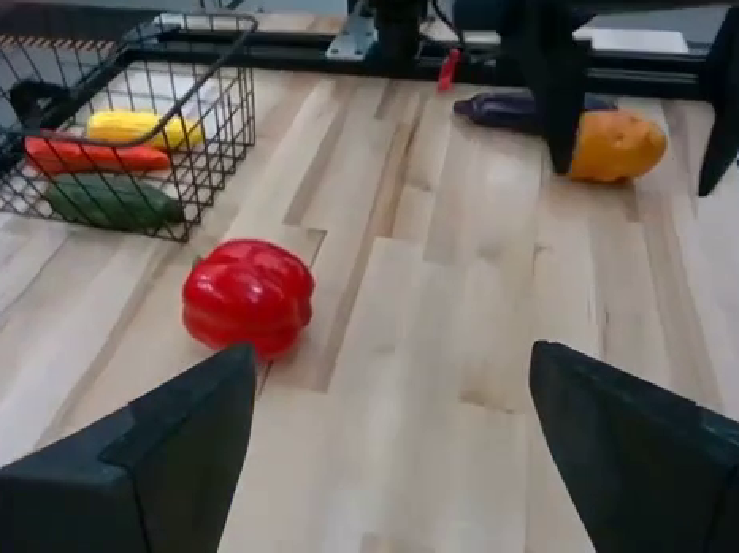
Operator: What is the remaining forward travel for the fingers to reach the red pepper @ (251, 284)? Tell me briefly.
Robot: That'd be 20.8 centimeters.
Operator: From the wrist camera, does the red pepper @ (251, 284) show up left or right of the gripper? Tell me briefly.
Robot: Left.
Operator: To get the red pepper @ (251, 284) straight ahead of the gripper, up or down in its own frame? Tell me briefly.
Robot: It's down in the gripper's frame.
